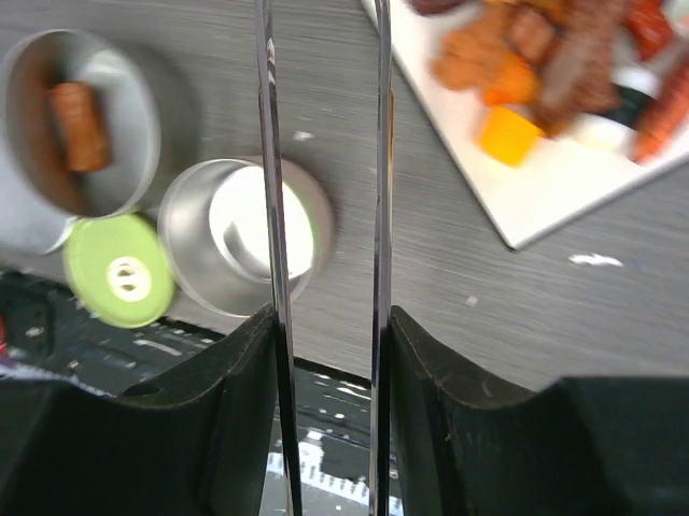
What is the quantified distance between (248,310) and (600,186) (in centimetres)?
25.5

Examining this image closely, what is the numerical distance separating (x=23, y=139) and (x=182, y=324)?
200 mm

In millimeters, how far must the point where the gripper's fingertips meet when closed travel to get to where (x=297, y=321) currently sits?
229

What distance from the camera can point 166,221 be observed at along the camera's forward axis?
0.303 m

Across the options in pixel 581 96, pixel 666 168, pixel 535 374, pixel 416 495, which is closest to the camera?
pixel 416 495

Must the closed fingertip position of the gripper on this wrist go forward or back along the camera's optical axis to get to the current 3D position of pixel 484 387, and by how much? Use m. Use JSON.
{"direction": "back", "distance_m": 0.075}

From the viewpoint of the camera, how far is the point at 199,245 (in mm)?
340

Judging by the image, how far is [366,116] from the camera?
312 mm

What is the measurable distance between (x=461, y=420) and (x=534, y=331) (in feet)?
0.993

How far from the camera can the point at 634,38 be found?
231mm

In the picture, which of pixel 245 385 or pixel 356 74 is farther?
pixel 356 74

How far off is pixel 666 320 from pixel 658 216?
7.8 cm

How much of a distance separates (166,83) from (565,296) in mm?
347

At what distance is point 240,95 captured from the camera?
1.082ft

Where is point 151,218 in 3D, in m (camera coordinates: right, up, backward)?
(-0.168, 0.040, -0.378)

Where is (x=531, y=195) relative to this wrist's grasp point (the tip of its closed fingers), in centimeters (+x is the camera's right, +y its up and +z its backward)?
(13.1, 6.3, -13.3)

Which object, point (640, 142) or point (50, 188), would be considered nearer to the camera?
point (640, 142)

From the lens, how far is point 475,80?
0.245 metres

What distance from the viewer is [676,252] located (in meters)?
0.288

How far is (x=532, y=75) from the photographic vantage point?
0.260 meters

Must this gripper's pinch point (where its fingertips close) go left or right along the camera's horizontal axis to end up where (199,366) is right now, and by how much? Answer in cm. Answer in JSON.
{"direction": "left", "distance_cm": 2.7}

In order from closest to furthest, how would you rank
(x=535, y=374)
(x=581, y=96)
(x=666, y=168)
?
(x=581, y=96) < (x=666, y=168) < (x=535, y=374)

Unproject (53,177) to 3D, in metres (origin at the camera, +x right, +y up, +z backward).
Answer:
(-0.237, 0.071, -0.348)

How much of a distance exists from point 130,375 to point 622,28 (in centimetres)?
49.1

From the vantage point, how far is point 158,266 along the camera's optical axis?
37.8 centimetres

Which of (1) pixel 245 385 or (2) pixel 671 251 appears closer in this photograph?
(1) pixel 245 385

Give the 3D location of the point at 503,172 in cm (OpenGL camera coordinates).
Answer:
(11.1, 6.1, -28.4)
